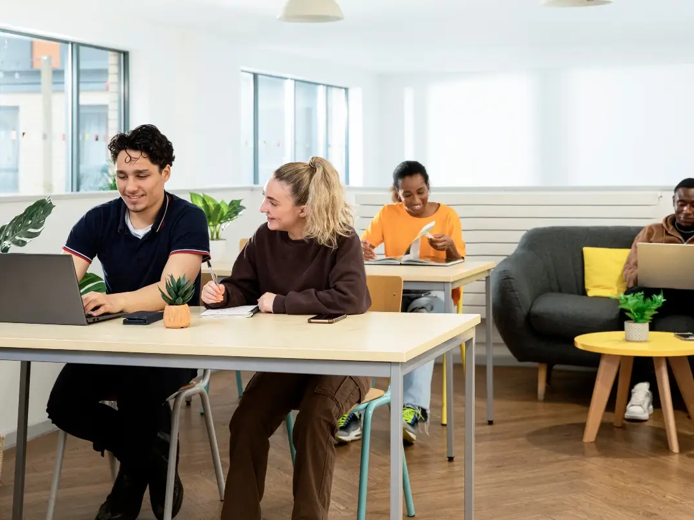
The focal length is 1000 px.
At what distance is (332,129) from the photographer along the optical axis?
1506 centimetres

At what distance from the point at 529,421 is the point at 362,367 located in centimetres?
265

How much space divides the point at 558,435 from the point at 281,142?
978cm

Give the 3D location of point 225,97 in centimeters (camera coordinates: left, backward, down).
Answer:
(124, -1019, -166)

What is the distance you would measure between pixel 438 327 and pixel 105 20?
6.45 meters

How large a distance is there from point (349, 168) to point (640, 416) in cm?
1104

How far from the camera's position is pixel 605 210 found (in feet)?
20.2

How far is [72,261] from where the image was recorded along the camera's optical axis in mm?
2734

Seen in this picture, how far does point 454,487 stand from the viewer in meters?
3.81

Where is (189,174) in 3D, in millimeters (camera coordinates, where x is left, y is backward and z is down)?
(1510, -9590, -821)

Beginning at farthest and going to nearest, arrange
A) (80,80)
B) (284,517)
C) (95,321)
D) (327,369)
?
(80,80)
(284,517)
(95,321)
(327,369)

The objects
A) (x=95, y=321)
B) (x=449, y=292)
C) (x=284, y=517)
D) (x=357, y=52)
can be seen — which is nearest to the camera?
(x=95, y=321)

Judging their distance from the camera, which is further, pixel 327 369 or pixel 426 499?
pixel 426 499

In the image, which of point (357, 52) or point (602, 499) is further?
point (357, 52)

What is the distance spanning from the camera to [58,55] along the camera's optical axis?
31.5ft

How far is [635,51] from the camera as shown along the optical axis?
1290cm

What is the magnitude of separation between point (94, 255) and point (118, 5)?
5.47 metres

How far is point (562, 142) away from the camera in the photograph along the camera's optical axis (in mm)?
15741

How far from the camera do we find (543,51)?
12.9 meters

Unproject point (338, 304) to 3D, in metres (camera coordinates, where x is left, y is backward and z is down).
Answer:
(0.03, -3.02, 0.14)

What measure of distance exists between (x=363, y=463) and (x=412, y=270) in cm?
154

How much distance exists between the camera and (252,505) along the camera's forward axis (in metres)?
2.82

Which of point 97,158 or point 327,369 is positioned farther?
point 97,158
